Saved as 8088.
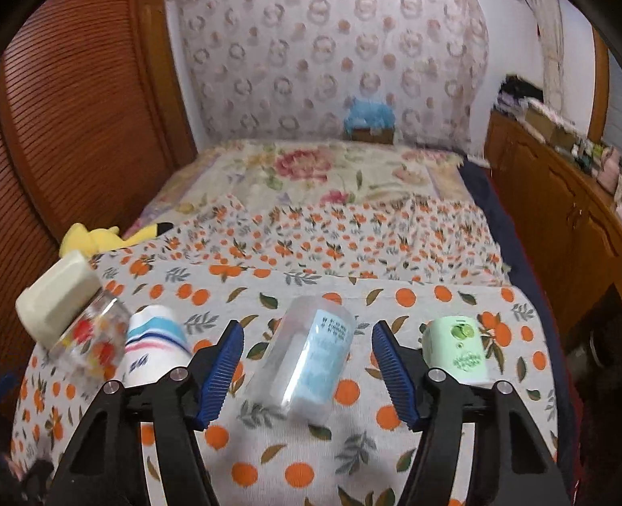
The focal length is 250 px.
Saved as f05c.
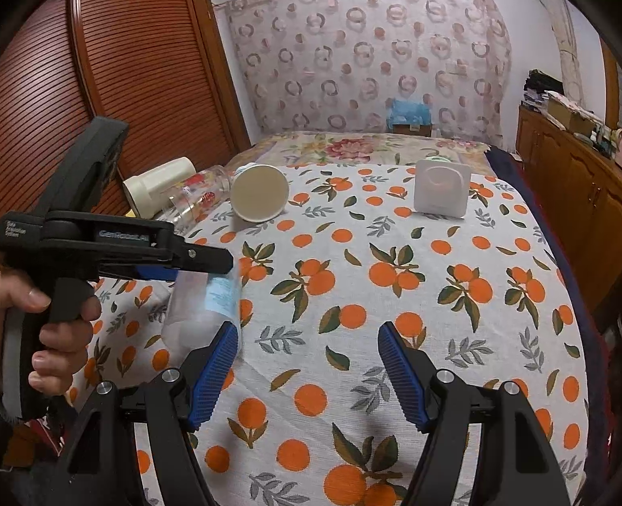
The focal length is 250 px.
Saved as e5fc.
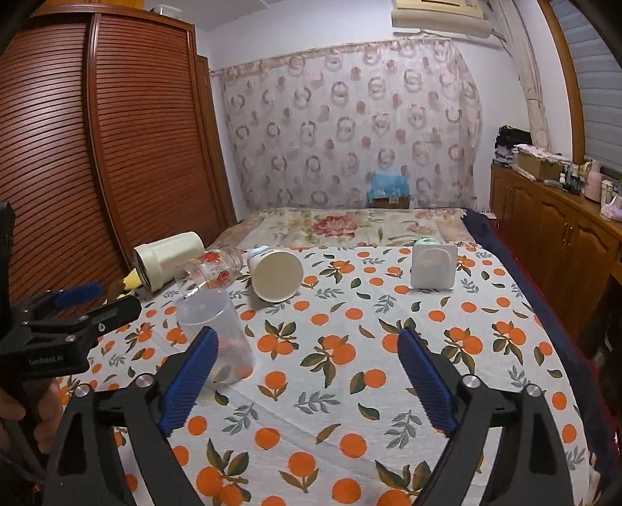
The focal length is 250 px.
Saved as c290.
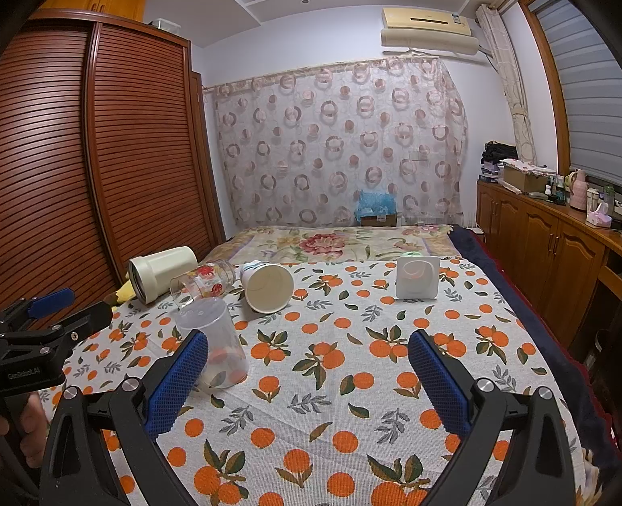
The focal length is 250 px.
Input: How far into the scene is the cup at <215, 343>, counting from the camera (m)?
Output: 0.204m
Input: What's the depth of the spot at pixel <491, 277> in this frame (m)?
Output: 0.818m
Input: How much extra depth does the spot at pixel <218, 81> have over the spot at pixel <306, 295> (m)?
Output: 1.573m
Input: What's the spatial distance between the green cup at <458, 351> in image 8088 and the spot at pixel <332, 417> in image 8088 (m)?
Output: 0.104m
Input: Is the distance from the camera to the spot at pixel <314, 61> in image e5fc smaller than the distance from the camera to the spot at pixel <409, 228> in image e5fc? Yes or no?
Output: no
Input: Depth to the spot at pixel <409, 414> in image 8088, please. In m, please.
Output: 0.060m
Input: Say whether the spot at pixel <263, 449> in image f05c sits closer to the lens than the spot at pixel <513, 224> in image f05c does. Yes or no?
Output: yes
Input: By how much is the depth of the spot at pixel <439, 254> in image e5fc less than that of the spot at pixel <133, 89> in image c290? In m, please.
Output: 0.445m
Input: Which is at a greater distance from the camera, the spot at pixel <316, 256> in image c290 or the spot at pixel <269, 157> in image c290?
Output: the spot at pixel <269, 157> in image c290
